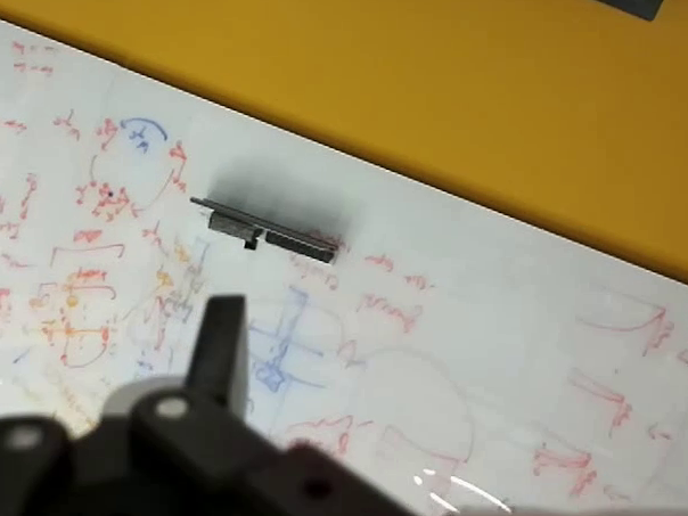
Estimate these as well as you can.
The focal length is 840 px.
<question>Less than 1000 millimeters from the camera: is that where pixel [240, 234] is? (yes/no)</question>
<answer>No.</answer>
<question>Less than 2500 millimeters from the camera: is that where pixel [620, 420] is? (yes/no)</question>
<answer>Yes.</answer>
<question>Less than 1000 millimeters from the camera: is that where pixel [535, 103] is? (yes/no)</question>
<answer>No.</answer>
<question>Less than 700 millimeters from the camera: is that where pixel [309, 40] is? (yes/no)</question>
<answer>No.</answer>
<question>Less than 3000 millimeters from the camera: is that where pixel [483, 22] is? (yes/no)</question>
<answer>Yes.</answer>
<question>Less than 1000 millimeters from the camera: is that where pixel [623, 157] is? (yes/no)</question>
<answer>No.</answer>
